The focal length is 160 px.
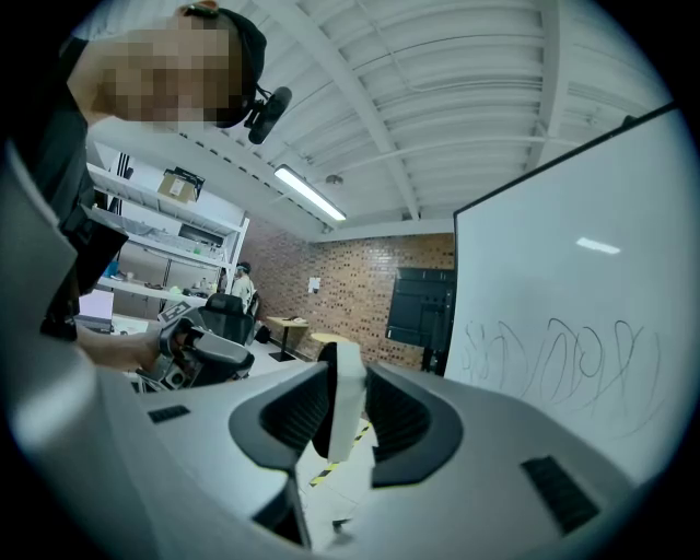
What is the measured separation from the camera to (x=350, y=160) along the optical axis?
170.1 cm

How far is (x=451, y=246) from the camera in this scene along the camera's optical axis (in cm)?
203.1

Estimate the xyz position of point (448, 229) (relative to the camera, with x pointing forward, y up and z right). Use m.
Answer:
(2.097, 0.708, 1.426)

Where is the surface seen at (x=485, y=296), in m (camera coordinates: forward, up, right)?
(0.419, -0.055, 0.415)

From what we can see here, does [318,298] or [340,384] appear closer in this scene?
[340,384]

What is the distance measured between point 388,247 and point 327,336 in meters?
1.704

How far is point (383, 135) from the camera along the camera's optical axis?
1177 millimetres

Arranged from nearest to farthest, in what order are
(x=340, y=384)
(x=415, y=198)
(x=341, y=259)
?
1. (x=340, y=384)
2. (x=415, y=198)
3. (x=341, y=259)

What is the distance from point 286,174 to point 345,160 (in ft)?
2.344

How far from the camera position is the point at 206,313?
1.111 meters

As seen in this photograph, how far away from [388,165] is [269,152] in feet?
4.772

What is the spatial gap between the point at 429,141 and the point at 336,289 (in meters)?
2.497

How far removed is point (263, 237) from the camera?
4926 mm

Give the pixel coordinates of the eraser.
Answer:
[350, 404]

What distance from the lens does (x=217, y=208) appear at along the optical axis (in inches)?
154.86

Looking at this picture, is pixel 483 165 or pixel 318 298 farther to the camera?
pixel 318 298

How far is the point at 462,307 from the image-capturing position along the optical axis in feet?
1.634

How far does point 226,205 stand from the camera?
418.6cm
